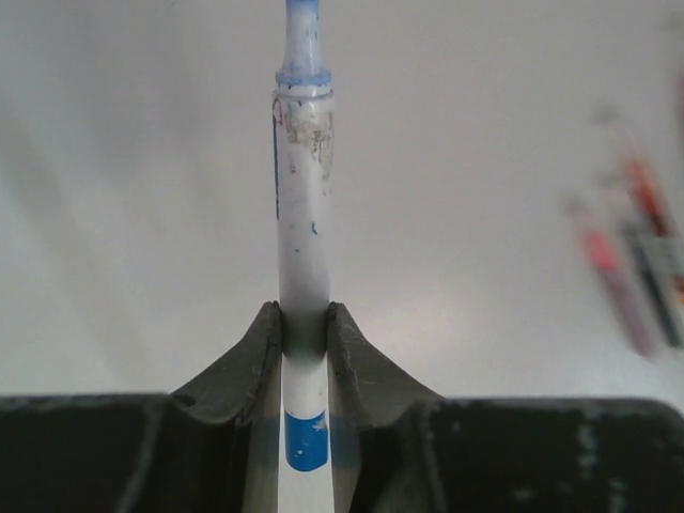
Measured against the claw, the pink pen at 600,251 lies right.
